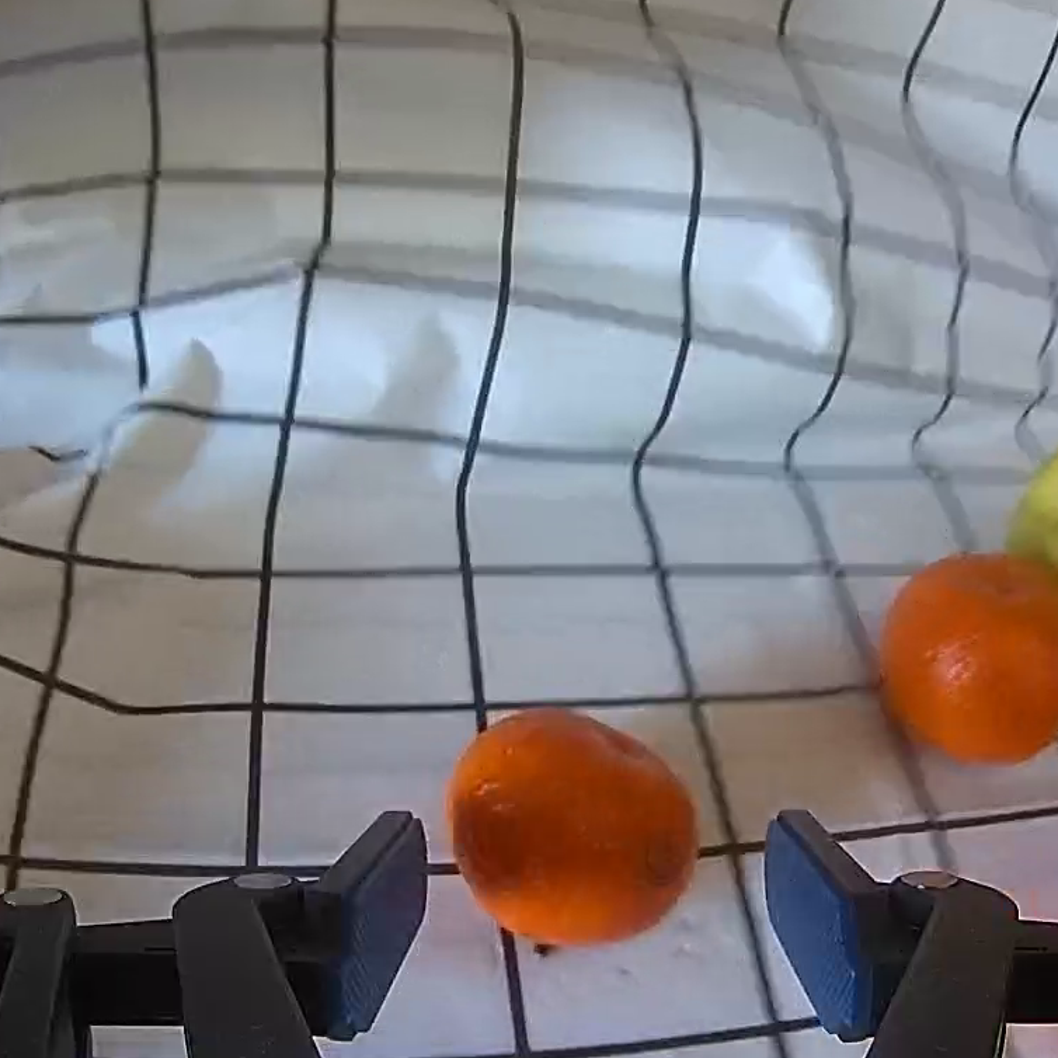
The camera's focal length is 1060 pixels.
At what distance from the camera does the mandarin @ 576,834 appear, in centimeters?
Roughly 16.3 centimeters from the viewpoint.

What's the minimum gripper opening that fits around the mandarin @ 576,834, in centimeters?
Best guess: 4.1 centimeters.

